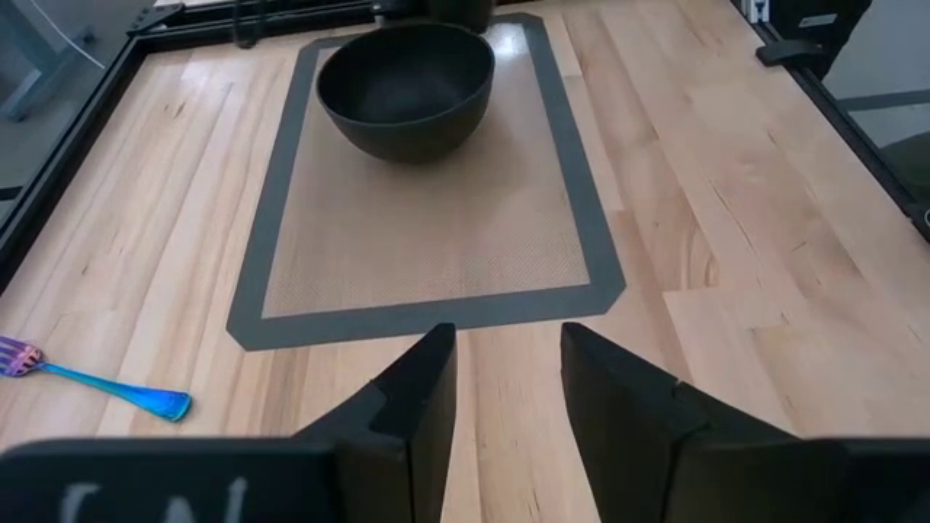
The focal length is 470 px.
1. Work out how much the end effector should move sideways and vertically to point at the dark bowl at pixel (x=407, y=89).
7.1cm to the left; 6.1cm up
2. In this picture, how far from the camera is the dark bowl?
45.4cm
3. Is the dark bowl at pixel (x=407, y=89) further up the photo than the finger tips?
yes
